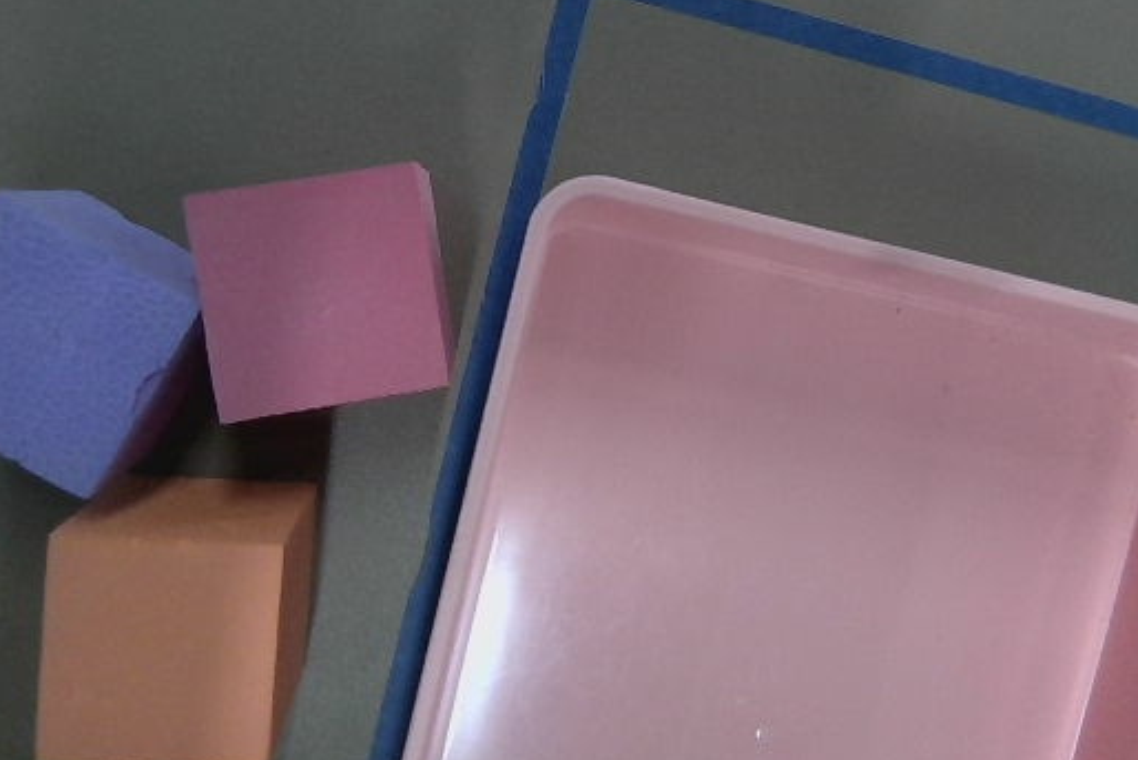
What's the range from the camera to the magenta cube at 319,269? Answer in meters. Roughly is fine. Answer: The magenta cube at 319,269 sits about 0.25 m away.
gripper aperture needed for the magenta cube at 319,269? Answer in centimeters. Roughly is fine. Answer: It's about 6 cm across.
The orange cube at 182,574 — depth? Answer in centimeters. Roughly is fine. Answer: Its depth is about 26 cm.
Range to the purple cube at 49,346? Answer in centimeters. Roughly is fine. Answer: Depth: 25 cm.
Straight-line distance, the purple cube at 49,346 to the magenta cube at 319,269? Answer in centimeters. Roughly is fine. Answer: approx 7 cm
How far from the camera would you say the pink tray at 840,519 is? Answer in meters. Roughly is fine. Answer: I'd estimate 0.34 m.
